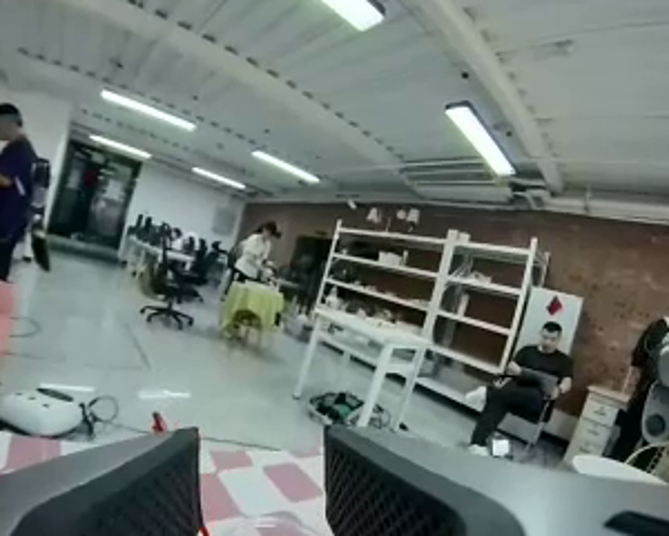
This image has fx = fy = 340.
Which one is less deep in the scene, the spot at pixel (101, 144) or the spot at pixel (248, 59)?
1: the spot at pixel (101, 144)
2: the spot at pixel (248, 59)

2

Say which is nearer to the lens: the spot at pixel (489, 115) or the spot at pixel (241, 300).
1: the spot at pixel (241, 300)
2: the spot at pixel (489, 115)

2

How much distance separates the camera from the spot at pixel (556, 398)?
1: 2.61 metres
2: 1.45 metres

1

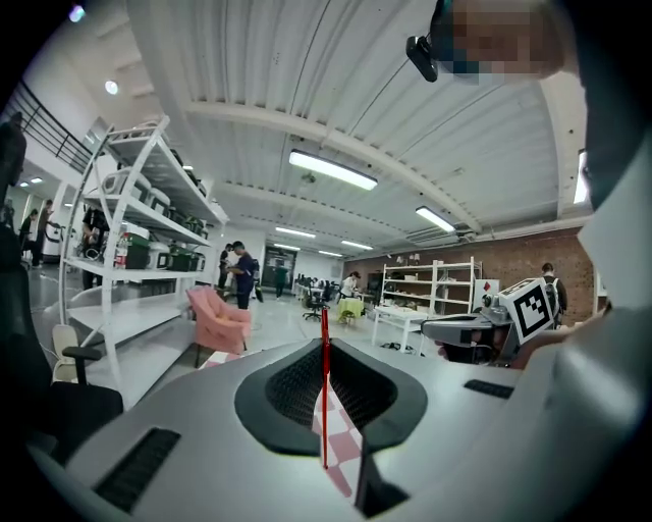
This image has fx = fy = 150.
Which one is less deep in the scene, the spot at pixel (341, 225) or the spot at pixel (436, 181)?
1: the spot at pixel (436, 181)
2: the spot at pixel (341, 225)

1

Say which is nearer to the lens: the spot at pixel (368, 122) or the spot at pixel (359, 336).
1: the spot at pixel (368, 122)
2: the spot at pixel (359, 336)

1

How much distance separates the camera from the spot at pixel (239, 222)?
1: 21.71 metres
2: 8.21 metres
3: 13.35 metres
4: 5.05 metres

4

